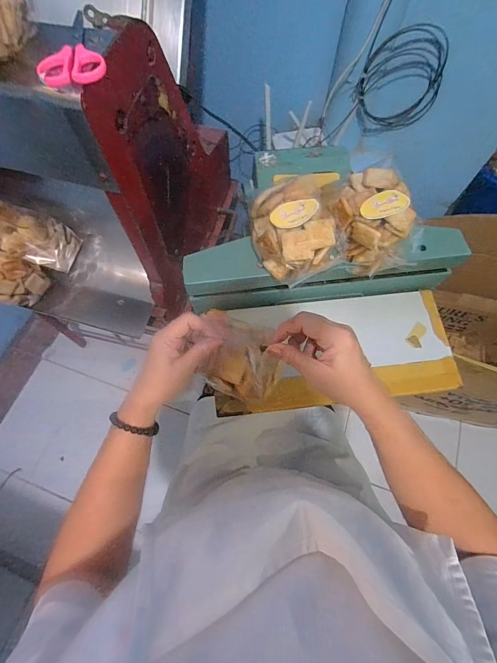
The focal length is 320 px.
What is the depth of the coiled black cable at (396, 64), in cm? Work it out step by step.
Edge pixels: (426, 23), (377, 133)
Physical size: about 27.6 cm
Apparent size = sqrt((426 - 377)^2 + (133 - 23)^2) = 120 px
Distance = focal length * physical size / apparent size = 320 * 27.6 / 120 = 73.6 cm
